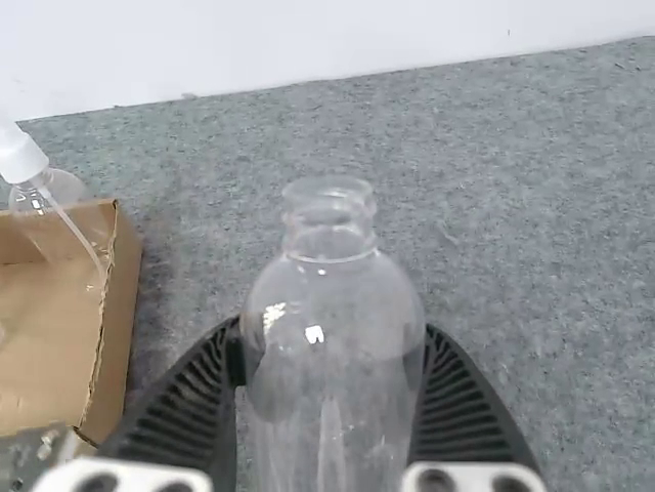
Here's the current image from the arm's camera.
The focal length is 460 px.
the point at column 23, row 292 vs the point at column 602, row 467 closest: the point at column 602, row 467
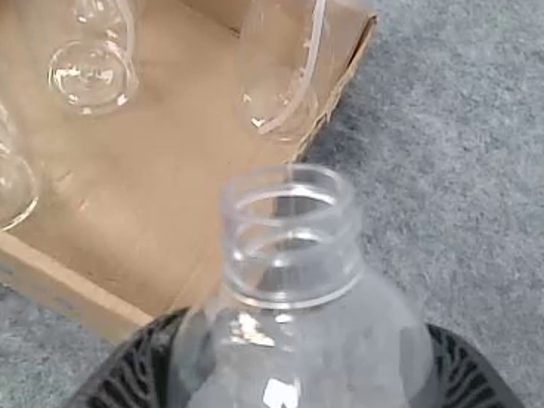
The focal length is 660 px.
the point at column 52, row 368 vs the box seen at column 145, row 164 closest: the point at column 52, row 368
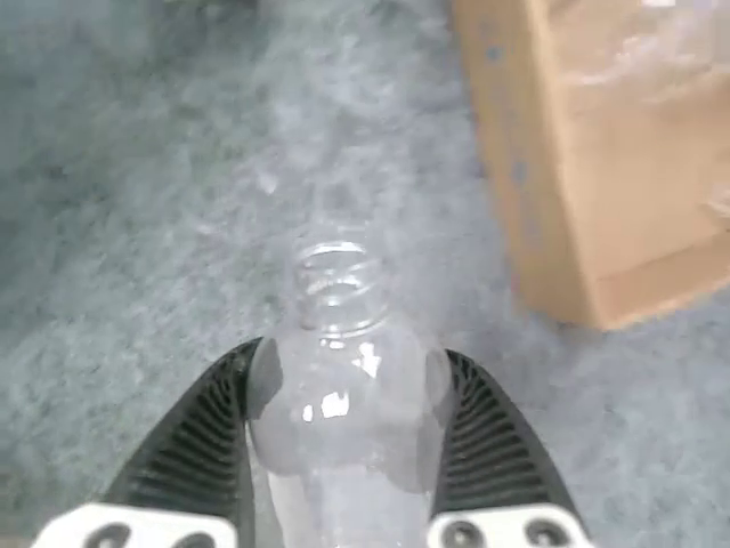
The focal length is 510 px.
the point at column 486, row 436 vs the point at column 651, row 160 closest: the point at column 486, row 436
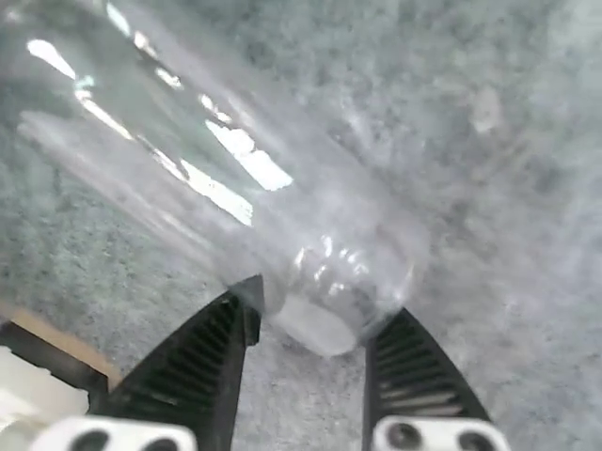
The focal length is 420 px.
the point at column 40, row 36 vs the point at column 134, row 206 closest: the point at column 40, row 36
